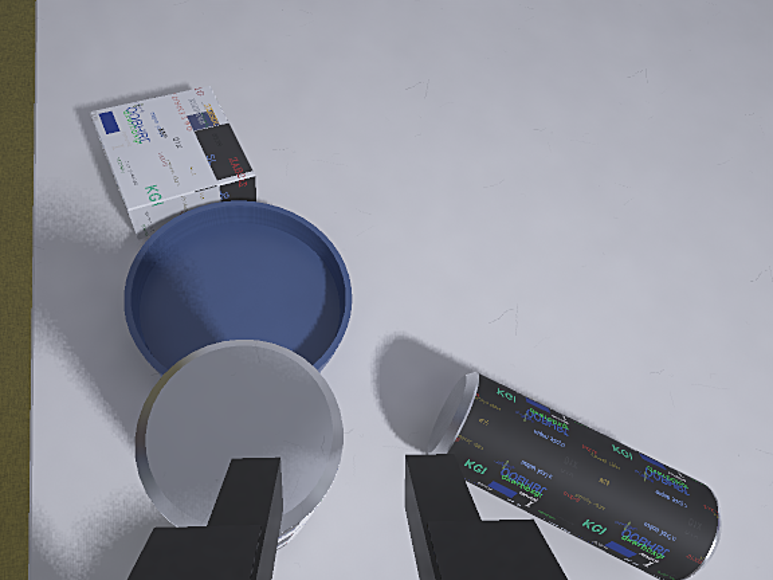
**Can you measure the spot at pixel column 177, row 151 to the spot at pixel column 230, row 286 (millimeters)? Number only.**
90

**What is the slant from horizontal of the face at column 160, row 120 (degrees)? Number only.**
0

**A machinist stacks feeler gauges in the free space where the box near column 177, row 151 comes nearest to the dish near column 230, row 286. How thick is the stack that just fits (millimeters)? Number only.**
4

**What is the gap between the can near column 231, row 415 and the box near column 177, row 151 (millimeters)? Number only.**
134

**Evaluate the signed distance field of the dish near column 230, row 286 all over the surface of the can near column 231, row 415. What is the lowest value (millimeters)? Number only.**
9

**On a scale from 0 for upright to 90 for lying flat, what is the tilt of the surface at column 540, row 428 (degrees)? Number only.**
81

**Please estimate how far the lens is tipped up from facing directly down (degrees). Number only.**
32

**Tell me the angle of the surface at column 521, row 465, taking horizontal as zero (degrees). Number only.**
36

